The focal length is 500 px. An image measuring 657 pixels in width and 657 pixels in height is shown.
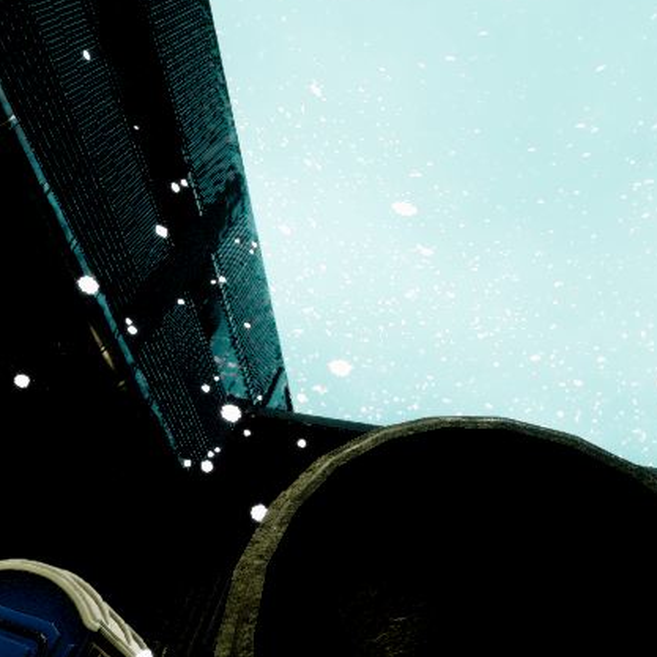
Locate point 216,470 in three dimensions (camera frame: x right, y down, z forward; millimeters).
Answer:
(-2104, 2627, 9051)

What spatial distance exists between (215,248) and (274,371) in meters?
7.31

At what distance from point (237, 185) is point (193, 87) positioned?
2935 millimetres

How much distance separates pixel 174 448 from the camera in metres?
10.1

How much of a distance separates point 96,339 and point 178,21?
8095 millimetres

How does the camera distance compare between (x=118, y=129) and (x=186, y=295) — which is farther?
(x=186, y=295)

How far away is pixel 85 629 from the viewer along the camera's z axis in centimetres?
349

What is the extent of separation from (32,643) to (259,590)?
2843mm

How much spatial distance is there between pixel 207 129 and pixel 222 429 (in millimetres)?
8695

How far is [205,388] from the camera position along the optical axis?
265 inches

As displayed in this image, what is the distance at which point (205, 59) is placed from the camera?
42.1ft

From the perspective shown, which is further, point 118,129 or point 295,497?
point 118,129

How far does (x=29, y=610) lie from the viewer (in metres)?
3.73

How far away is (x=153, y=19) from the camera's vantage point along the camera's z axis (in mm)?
10688

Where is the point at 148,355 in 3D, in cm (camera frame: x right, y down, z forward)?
(-423, 64, 1146)

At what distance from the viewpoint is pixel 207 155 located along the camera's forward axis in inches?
523

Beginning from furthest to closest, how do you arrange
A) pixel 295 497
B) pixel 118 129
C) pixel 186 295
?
pixel 186 295, pixel 118 129, pixel 295 497

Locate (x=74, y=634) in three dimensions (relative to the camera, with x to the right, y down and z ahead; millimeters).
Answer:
(-1927, 2308, 3575)

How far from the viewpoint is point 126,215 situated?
10.3m

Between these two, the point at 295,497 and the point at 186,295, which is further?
the point at 186,295

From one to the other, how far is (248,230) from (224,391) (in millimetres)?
5191

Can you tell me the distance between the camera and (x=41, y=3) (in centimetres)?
794

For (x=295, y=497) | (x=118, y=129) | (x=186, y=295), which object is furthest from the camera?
(x=186, y=295)
